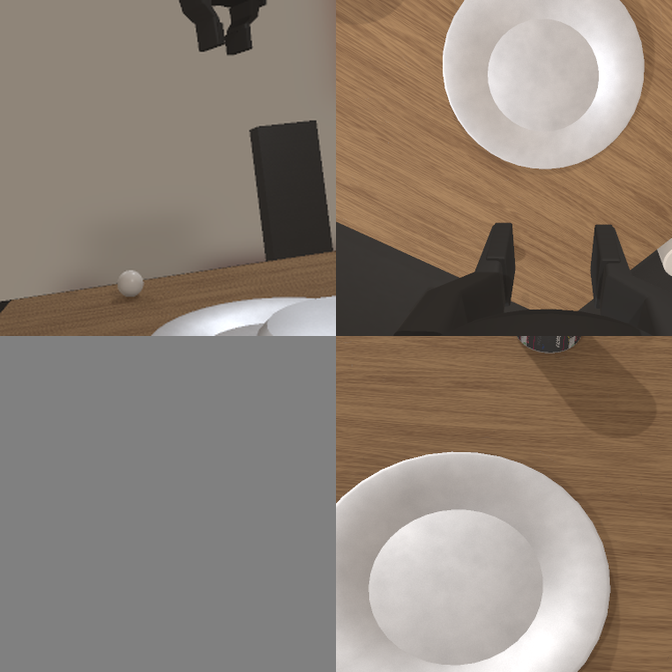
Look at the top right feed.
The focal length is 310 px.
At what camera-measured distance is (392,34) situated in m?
0.379

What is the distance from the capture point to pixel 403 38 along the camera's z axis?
37.8cm

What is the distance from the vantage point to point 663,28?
0.322m

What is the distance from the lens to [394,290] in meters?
2.095

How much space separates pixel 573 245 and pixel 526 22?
34.6 centimetres

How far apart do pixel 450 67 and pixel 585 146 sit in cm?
18.9

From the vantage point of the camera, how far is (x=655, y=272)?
1556 mm

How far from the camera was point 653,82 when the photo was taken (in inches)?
13.87

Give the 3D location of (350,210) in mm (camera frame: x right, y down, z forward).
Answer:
(-243, 69, 534)

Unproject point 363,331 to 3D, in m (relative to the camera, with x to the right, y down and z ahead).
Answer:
(-1.019, 1.200, 2.401)

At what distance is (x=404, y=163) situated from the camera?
470mm

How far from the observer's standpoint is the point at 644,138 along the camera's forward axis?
39.0 cm

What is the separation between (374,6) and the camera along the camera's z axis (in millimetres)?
366

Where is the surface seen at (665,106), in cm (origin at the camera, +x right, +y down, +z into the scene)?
(20.2, -7.8, 36.4)

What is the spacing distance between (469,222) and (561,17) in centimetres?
33.1
